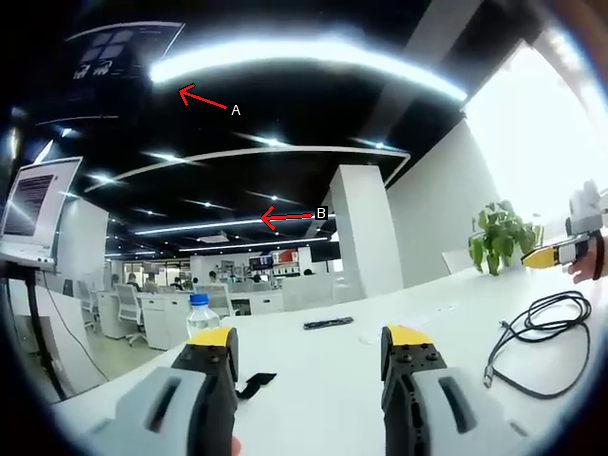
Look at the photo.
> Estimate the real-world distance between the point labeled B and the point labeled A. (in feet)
11.8 feet
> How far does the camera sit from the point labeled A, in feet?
4.9 feet
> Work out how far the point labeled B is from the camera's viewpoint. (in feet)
15.8 feet
